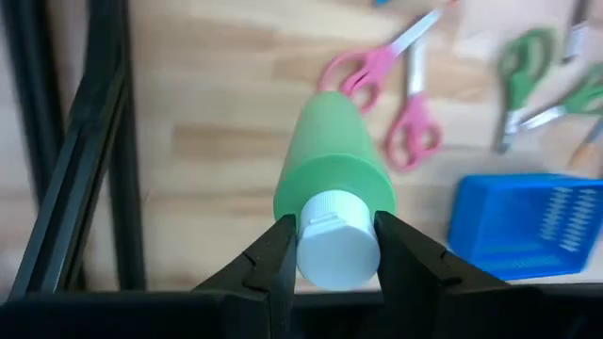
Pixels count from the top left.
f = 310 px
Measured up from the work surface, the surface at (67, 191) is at 99 mm.
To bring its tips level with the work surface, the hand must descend 193 mm.
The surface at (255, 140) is 0 mm above the work surface.
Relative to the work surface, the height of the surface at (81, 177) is 93 mm.
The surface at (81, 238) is 110 mm above the work surface.
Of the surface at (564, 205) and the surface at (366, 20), the surface at (564, 205) is higher.
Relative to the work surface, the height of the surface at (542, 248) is 23 mm.
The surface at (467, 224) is 33 mm above the work surface.
